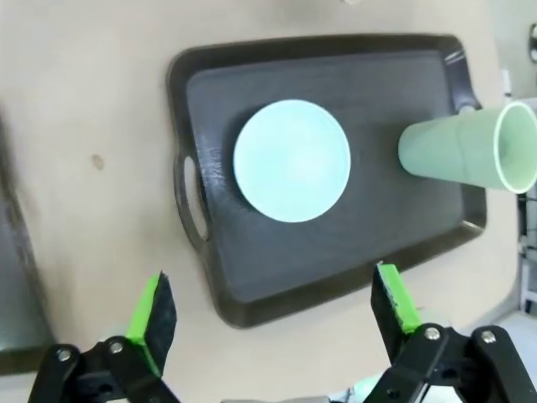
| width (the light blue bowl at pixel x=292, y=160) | 11.5 centimetres |
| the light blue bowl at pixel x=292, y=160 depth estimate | 33.8 centimetres |
